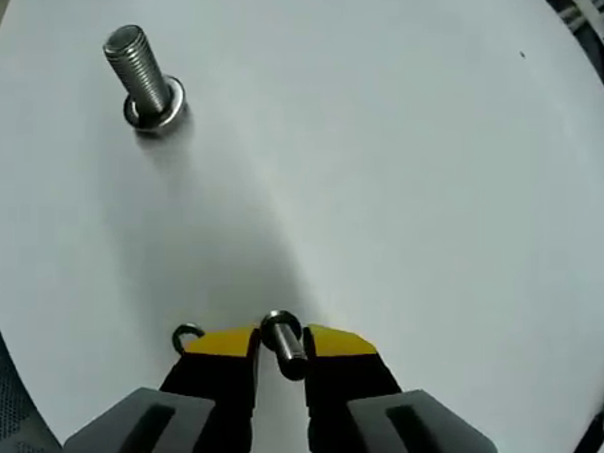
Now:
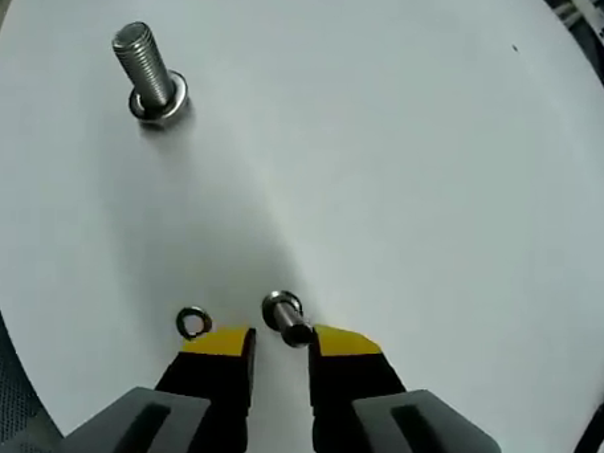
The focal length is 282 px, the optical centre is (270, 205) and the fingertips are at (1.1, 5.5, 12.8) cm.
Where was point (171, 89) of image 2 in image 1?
[167, 95]
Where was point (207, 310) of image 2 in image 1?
[202, 325]
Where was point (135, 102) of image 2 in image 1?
[130, 109]
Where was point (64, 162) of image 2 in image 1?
[59, 168]
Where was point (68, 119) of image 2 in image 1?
[63, 124]
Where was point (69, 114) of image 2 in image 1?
[65, 118]
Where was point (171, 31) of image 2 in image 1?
[170, 32]
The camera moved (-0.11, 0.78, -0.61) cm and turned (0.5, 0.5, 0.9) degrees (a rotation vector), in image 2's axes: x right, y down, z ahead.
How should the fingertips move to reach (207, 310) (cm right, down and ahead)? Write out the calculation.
Match in image 1: (202, 325)
Lens distortion: too large to triangulate
Depth ≈ 13.3 cm
Right of the camera ≈ -3.2 cm
Down from the camera ≈ 5.3 cm
From the fingertips = (right, down, depth) - fingertips = (-3.2, 5.3, 13.3) - (1.1, 5.5, 12.8) = (-4.3, -0.2, 0.5) cm
Would the fingertips close on that exact spot? maybe
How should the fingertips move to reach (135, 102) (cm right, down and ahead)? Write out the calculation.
Match in image 1: (130, 109)
Lens distortion: noticeable, but triangulation still works here
With the camera's turn undone = (130, 109) rotated by (-0.5, -0.5, -0.9) degrees = (126, 114)
Shift in y = 114 - 102 = 12 px
Pixels from centre = 114 - 205 = -91 px
Depth = (focal length * move down - pixels from centre * move ahead) / shift = (282 * 0.78 - (-91) * (-0.61)) / 12 = (219.96 - 55.51) / 12 = 164.45 / 12 = 13.7 cm
Right of the camera ≈ -7.5 cm
Down from the camera ≈ -5.8 cm
From the fingertips = (right, down, depth) - fingertips = (-7.5, -5.8, 13.7) - (1.1, 5.5, 12.8) = (-8.6, -11.3, 0.9) cm
Would the fingertips close on that exact spot? no
